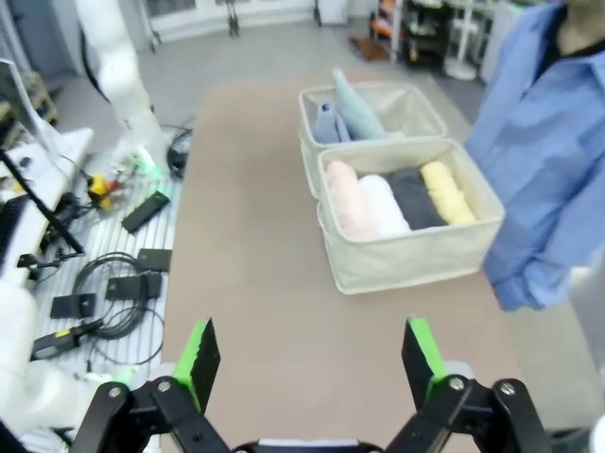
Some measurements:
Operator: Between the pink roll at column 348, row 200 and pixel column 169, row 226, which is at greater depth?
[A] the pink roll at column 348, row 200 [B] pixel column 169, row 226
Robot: B
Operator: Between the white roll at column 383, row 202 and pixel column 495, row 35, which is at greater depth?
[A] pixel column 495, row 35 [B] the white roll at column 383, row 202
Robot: A
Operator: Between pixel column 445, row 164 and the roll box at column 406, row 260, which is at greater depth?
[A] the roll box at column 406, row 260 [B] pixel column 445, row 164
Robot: B
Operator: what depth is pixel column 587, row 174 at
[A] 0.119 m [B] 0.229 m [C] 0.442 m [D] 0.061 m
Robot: C
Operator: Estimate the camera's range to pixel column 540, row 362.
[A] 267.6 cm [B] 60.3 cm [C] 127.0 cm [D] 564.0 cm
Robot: C
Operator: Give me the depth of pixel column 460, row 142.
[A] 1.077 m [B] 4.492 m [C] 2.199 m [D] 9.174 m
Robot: C
